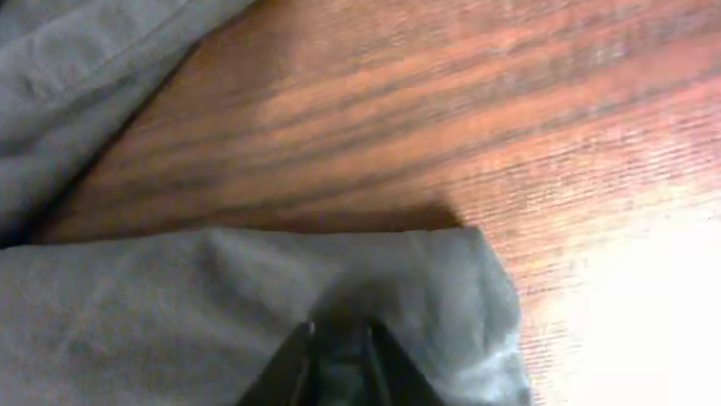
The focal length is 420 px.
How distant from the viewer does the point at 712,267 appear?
90 mm

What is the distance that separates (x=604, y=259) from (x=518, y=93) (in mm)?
41

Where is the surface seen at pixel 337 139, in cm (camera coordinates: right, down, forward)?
(-0.6, -1.6, 10.4)

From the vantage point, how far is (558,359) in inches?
3.80

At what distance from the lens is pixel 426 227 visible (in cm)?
10.1

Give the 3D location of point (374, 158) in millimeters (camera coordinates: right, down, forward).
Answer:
(3, -11, 102)

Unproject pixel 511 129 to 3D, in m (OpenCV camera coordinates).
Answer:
(0.034, -0.017, 0.096)

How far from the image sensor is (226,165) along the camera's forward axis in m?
0.11

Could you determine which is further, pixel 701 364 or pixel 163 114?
pixel 163 114

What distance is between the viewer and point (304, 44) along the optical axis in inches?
4.11

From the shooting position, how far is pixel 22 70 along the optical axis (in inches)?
4.26

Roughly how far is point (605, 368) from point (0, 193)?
0.17 metres

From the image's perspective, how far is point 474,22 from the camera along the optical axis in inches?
3.80

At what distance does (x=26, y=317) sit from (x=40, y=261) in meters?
0.02

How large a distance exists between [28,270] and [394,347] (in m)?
0.11

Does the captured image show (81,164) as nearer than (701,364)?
No

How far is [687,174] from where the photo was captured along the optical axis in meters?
0.09

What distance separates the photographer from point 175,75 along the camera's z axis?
0.11 meters

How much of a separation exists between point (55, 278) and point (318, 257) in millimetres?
78

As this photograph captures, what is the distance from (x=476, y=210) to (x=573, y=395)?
0.153 feet
